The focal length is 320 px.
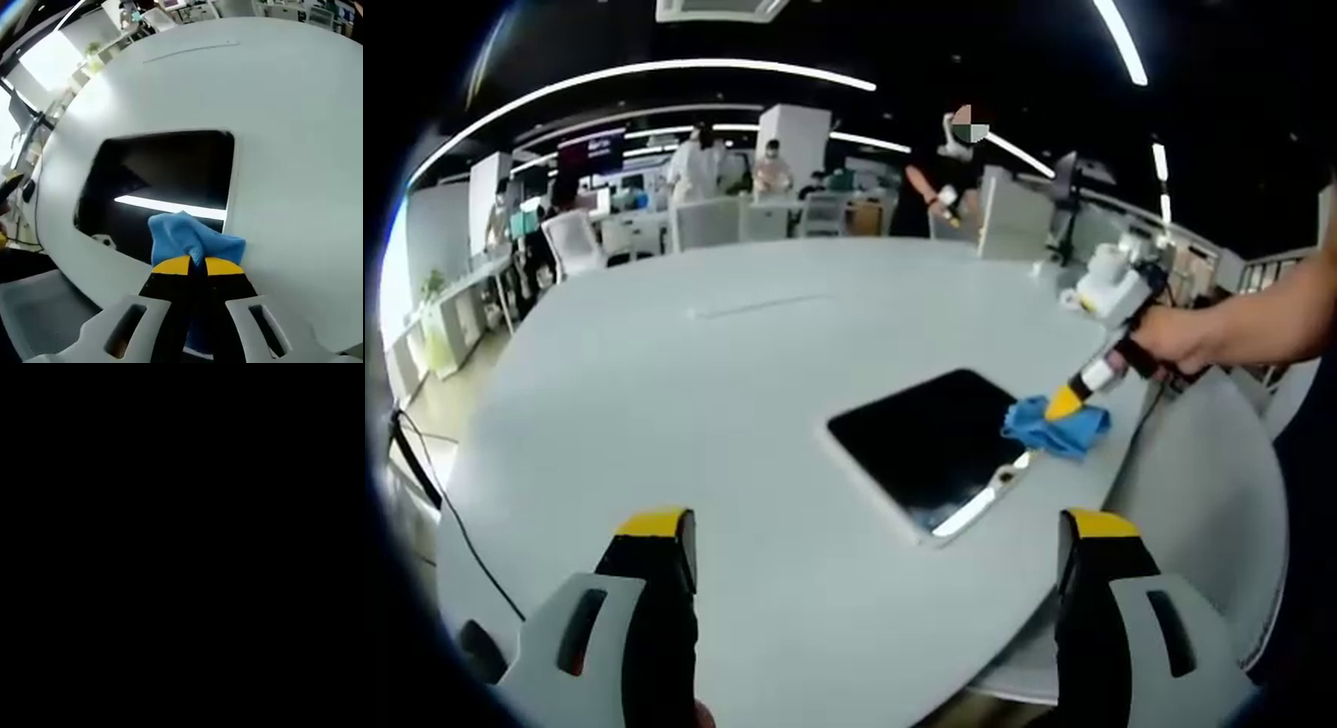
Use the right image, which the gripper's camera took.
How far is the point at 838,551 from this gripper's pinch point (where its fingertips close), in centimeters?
11.5

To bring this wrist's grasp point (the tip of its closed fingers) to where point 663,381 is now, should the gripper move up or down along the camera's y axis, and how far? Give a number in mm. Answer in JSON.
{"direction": "up", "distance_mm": 36}

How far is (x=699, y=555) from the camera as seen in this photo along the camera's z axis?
180 mm

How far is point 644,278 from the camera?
683mm

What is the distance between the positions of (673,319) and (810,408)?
34.5cm

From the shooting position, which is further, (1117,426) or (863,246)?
(863,246)

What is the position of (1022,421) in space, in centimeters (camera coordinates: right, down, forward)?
(17.0, 5.8, 32.2)

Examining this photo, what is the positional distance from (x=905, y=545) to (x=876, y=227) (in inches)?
172.00

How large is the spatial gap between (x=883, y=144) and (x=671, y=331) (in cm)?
554.1

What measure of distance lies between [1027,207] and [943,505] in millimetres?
1439

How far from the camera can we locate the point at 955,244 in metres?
1.482

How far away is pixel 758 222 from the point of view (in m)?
2.650

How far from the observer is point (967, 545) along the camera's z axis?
0.708 ft

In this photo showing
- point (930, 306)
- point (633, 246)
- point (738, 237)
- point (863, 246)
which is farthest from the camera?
point (633, 246)

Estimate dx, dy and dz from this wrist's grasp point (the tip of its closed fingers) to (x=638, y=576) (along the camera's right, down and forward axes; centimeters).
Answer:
(-5.6, 0.3, -7.1)

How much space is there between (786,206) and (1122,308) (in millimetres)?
3106

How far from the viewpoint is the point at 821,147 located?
4446mm

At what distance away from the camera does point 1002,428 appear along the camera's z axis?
33.2 cm

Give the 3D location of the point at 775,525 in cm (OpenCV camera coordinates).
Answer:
(-7.0, 11.8, 21.6)

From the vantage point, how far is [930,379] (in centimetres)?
40.2

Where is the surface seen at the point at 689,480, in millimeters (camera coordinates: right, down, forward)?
(-153, 95, 236)

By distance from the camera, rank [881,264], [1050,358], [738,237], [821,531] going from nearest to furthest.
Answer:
[821,531]
[1050,358]
[881,264]
[738,237]

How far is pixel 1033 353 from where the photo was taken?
525mm

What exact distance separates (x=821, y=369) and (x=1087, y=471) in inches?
13.61

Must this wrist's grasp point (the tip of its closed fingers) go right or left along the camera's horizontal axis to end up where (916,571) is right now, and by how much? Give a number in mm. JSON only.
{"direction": "right", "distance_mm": 38}

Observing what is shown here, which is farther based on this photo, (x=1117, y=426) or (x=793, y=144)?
(x=793, y=144)

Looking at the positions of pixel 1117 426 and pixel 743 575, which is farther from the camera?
pixel 1117 426
